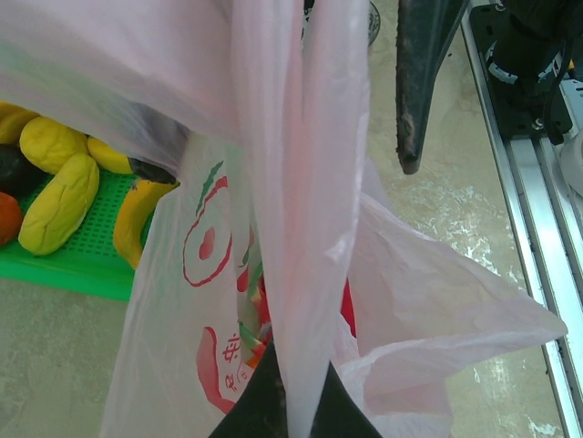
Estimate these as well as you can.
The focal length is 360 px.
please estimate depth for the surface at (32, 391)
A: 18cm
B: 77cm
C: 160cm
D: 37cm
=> D
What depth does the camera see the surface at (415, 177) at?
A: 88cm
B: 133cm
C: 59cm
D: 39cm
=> D
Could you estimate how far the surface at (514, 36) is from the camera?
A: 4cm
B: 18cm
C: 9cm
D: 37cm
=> D
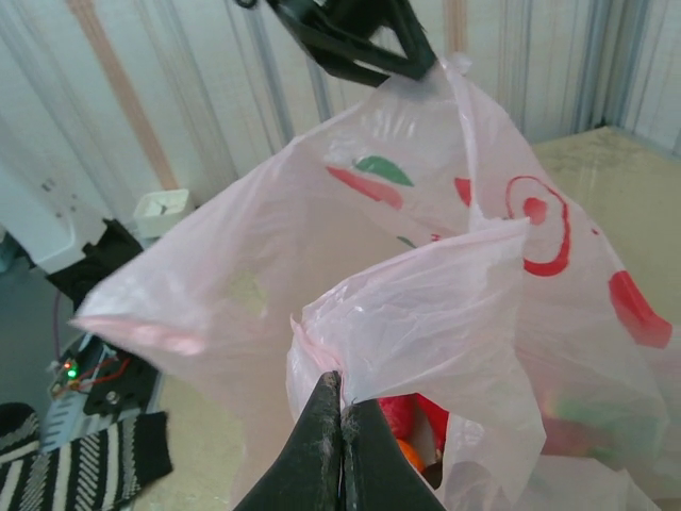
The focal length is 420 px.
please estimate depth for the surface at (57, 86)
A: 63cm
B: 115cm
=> A
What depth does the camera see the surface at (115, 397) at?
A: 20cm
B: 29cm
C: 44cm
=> C
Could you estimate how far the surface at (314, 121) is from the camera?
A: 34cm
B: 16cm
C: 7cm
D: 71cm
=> D
